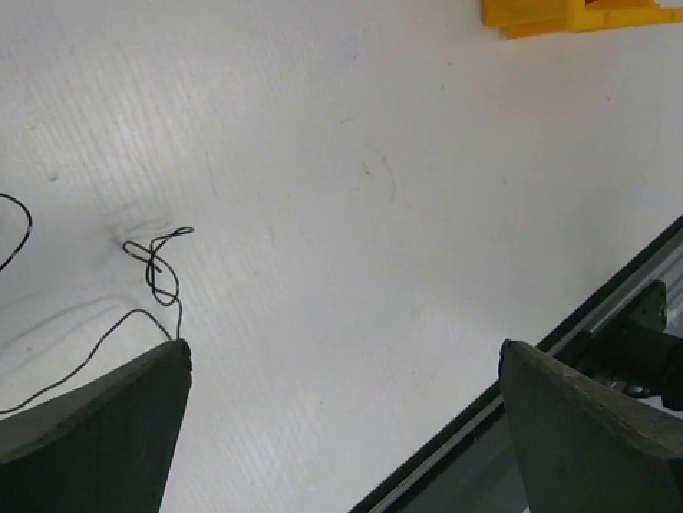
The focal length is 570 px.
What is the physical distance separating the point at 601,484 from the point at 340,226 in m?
0.286

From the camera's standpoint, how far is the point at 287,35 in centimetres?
32.0

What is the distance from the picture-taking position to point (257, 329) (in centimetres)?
34.2

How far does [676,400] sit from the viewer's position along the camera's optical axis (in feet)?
1.686

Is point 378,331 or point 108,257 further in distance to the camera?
point 378,331

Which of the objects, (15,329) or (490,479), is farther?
(490,479)

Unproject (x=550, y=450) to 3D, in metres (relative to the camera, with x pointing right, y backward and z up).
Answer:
(0.042, -0.110, -0.039)

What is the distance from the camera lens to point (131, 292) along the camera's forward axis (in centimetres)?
29.4

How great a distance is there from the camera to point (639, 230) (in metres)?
0.597

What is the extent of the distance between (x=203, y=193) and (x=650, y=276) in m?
0.530

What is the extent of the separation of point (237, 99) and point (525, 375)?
23.6 cm

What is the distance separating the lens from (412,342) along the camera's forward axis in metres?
0.424

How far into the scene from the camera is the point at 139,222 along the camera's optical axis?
290 mm

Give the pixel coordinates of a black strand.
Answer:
(154,259)

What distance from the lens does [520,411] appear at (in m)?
0.129

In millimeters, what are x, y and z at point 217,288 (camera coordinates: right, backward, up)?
(-71, -322, -18)

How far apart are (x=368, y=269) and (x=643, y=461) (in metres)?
0.312

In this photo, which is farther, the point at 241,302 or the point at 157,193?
the point at 241,302
